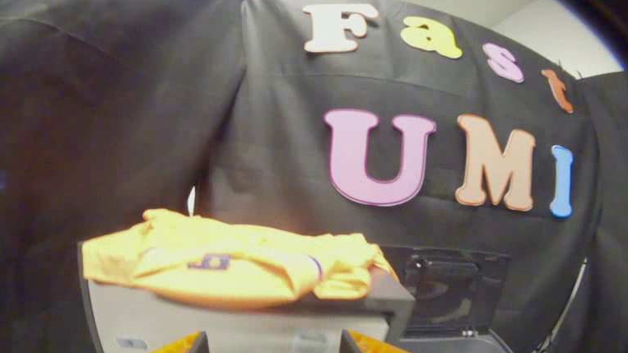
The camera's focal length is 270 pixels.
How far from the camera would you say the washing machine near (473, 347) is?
around 44.3 cm
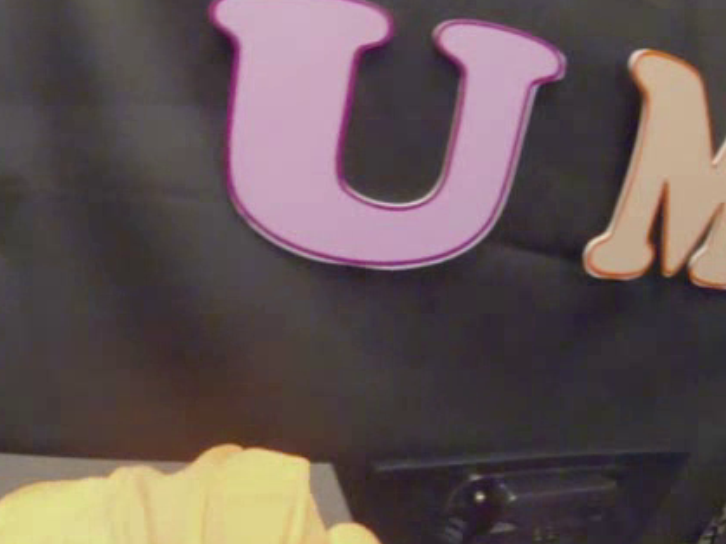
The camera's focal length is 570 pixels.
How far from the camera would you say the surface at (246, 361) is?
around 60.5 cm
